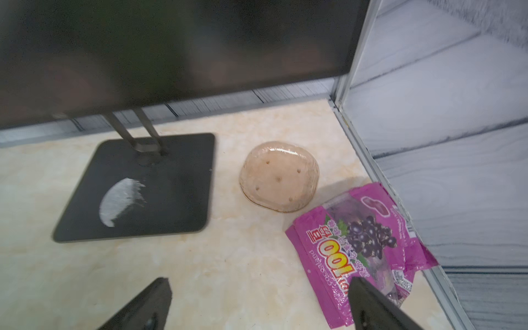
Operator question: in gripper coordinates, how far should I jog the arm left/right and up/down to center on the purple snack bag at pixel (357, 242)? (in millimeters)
right 117 millimeters, then down 88 millimeters
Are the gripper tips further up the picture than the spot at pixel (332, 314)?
yes
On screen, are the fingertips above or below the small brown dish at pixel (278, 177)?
below
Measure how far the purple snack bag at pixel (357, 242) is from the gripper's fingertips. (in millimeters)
approx. 181 millimeters
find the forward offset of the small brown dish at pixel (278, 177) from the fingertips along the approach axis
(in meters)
approx. 0.234 meters
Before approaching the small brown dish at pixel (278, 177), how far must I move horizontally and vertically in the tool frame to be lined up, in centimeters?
right 3.0 centimeters, then down 7.2 centimeters
